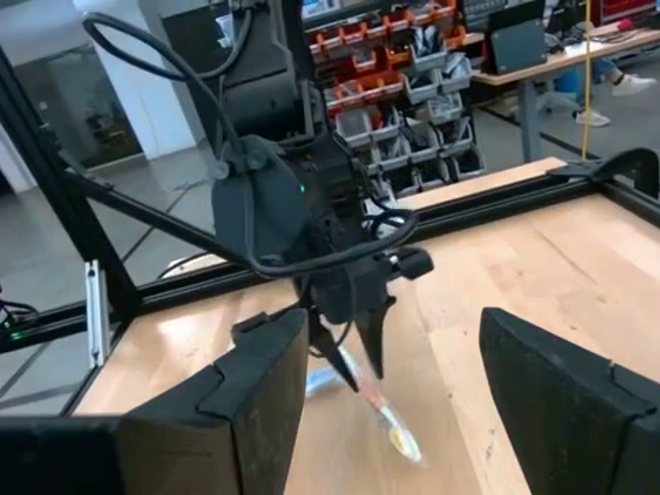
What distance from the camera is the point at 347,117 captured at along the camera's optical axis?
2.137 meters

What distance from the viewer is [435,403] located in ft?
1.236

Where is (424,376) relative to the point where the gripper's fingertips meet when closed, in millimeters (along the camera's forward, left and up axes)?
(301, -73, -101)

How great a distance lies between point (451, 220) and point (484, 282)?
0.484 feet

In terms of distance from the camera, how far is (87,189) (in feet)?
1.969

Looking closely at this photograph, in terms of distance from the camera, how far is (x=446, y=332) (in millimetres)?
452

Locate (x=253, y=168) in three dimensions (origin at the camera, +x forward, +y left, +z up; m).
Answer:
(0.278, 0.047, 0.049)

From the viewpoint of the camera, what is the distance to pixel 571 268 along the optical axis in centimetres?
48.2

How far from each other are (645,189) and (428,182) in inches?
65.59

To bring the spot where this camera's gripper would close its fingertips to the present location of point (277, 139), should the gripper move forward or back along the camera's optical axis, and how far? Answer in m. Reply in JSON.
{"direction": "forward", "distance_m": 0.216}

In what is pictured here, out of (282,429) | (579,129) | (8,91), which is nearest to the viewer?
(282,429)

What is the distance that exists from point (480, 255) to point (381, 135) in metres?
1.667

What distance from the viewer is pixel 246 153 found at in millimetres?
280

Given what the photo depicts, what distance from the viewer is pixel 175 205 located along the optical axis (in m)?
4.168

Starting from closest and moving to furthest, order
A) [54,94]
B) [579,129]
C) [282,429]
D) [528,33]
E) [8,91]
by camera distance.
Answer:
[282,429], [8,91], [528,33], [579,129], [54,94]

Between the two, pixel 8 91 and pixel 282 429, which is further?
pixel 8 91

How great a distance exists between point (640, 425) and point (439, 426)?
329mm

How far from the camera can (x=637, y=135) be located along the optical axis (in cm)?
281.4

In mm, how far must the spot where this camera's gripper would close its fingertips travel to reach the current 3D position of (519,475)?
264

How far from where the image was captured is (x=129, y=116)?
5097mm

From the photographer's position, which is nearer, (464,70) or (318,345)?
(318,345)

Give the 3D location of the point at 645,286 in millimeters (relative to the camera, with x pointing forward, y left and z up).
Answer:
(424, -313, -39)

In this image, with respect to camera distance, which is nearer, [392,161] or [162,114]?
[392,161]

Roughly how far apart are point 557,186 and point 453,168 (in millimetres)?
1656

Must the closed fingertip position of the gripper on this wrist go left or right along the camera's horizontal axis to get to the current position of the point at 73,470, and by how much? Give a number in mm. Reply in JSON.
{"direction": "left", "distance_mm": 36}

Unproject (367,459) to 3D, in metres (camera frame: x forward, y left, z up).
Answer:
(0.348, -0.030, -0.168)

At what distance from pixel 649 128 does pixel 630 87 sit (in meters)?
0.613
